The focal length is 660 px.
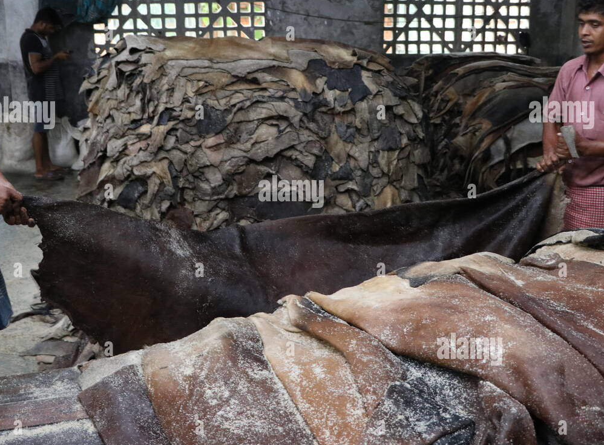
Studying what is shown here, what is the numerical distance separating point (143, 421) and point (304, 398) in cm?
37

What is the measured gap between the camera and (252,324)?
185cm

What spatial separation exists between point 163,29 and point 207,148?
15.0ft

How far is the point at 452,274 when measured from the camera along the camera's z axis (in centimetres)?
203

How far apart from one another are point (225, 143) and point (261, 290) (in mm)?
1563

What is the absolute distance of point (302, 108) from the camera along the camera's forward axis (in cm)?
410

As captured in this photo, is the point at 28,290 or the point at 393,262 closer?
the point at 393,262

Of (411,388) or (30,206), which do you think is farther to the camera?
(30,206)

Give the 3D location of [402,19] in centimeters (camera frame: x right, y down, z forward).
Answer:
(128, -259, 841)

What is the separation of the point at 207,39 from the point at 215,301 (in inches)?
94.9

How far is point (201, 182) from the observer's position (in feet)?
13.1

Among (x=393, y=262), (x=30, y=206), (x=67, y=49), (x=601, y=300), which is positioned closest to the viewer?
(x=601, y=300)

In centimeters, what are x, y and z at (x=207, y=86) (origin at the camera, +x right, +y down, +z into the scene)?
(-58, -84, 405)

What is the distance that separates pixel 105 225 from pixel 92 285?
0.72ft

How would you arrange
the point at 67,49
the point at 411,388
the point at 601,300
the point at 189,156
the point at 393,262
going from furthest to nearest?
the point at 67,49 > the point at 189,156 > the point at 393,262 > the point at 601,300 > the point at 411,388

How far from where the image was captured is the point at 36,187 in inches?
279

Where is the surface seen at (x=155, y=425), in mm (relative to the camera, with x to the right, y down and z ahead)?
(-332, 459, 1483)

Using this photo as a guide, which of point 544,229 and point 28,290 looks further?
point 28,290

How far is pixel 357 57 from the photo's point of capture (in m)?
4.37

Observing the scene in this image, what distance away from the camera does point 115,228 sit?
2.42 meters

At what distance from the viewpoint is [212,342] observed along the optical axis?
5.56 feet

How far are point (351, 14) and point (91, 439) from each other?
24.5ft

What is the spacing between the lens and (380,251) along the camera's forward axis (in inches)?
113
